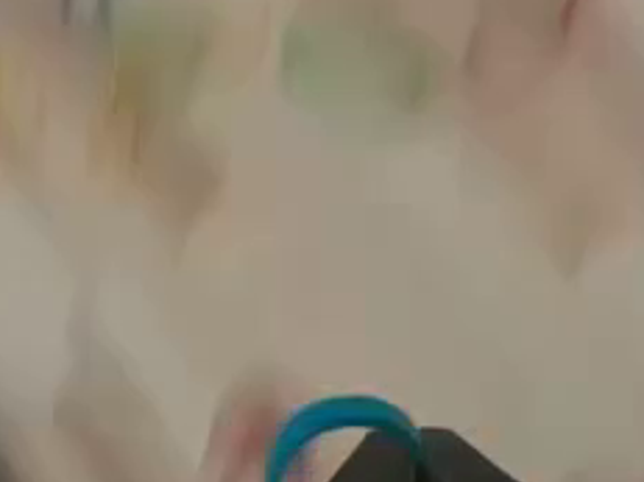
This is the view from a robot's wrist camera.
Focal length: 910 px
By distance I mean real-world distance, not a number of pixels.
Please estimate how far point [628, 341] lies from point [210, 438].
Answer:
0.206 metres
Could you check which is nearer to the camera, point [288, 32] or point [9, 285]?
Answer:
point [288, 32]
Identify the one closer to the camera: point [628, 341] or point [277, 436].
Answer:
point [628, 341]
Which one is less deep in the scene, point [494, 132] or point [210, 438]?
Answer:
point [494, 132]
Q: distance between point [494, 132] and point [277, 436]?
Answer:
0.171 metres
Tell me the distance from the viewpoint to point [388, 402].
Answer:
0.393 metres
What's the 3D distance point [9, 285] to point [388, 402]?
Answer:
0.246 metres
